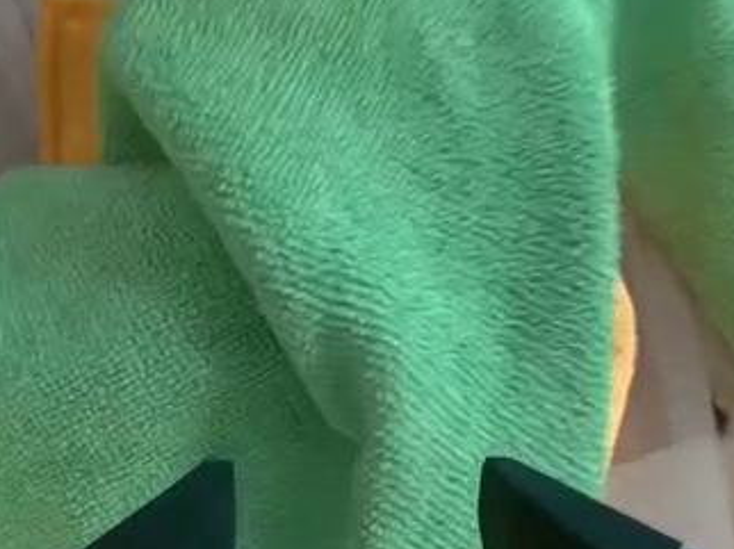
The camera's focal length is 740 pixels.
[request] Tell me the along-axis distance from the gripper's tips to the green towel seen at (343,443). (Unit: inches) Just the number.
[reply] 1.1
